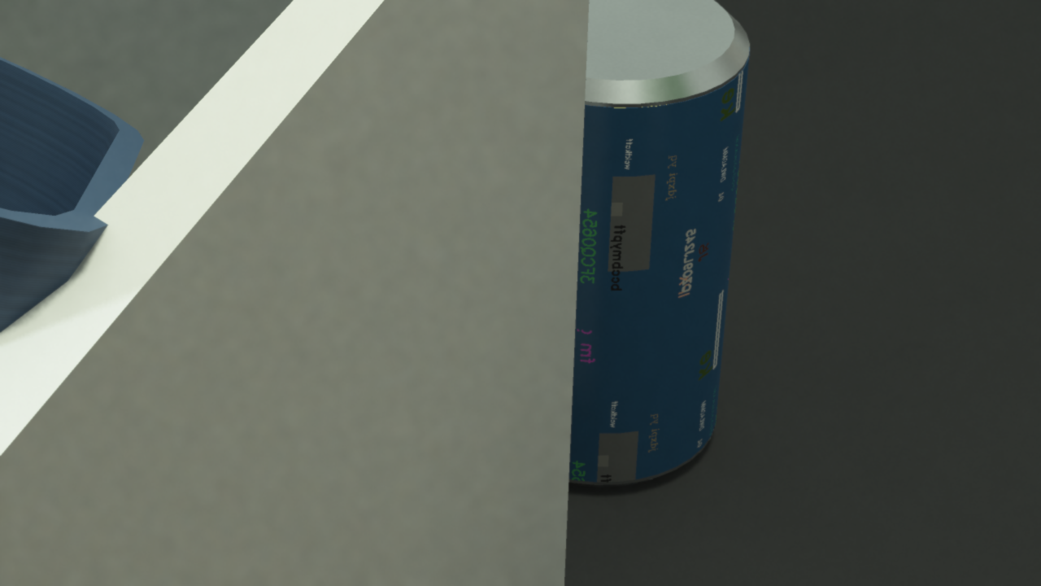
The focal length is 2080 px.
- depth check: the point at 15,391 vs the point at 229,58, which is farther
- the point at 229,58
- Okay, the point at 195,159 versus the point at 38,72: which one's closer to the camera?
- the point at 195,159
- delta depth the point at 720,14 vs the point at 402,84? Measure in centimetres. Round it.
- roughly 20 cm
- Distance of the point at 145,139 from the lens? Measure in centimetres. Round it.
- roughly 46 cm
